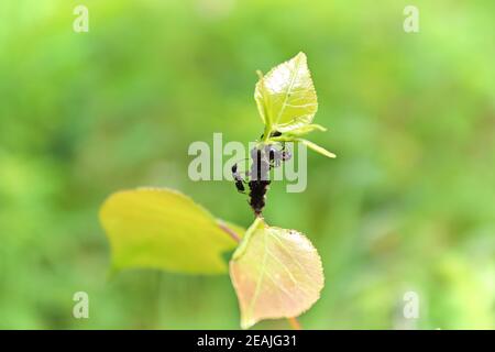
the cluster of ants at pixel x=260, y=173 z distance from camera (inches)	6.6
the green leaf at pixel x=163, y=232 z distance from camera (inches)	7.8
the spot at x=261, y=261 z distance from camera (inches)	6.3
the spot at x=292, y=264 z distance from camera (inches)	6.4
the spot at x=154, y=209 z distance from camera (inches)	7.5
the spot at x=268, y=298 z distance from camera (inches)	6.2
